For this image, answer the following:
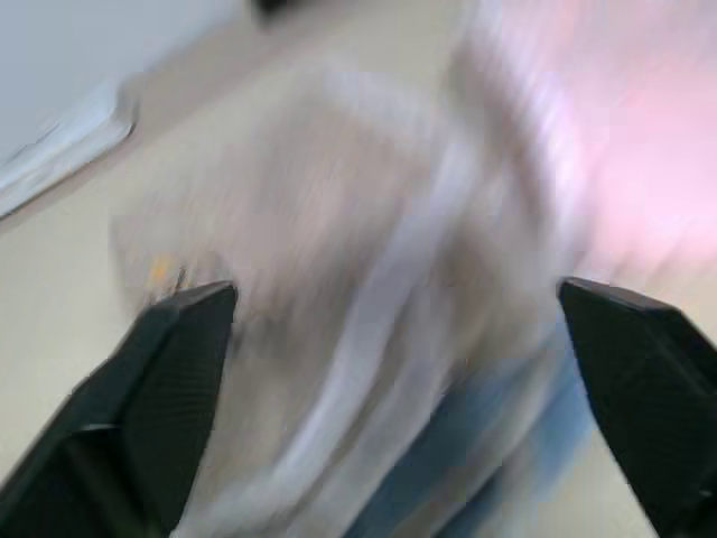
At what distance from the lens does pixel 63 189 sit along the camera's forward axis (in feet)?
1.32

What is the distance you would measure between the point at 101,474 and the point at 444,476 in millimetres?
97

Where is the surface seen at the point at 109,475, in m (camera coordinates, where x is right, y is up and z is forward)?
(-0.033, -0.028, 0.059)

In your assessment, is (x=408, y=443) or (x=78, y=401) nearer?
(x=78, y=401)

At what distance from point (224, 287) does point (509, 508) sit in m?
0.10

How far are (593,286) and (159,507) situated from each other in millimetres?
90

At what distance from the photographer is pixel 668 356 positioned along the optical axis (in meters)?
0.07

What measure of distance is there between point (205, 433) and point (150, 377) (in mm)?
25

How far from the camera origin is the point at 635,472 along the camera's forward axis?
73mm

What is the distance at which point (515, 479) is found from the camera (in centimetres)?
12.1

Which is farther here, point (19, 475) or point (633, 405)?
point (633, 405)

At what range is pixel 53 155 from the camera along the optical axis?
410mm

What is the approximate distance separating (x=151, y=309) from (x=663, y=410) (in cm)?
8.4

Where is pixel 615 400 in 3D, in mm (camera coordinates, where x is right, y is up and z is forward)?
(48, -24, 80)

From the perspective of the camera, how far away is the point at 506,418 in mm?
128

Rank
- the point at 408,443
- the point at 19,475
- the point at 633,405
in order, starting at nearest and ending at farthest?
the point at 19,475 < the point at 633,405 < the point at 408,443

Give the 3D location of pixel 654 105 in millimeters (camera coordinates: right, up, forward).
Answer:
(105, 56, 152)

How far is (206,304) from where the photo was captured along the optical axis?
8.4 cm

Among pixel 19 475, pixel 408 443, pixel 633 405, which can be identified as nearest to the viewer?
pixel 19 475

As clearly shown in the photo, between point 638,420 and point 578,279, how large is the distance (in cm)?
3.6

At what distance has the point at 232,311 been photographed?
10.0cm

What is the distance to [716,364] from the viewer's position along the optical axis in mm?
62
